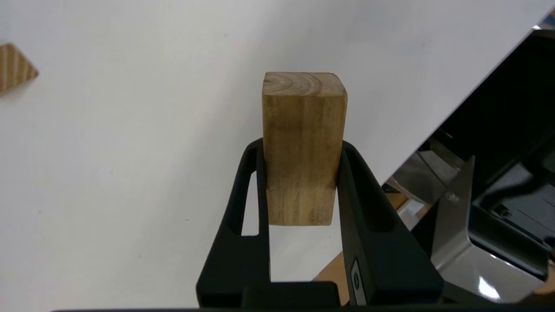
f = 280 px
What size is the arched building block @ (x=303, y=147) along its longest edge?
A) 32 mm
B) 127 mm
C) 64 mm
C
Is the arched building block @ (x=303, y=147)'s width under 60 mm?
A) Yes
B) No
A
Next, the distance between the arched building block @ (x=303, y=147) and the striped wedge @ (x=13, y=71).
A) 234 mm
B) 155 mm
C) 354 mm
A
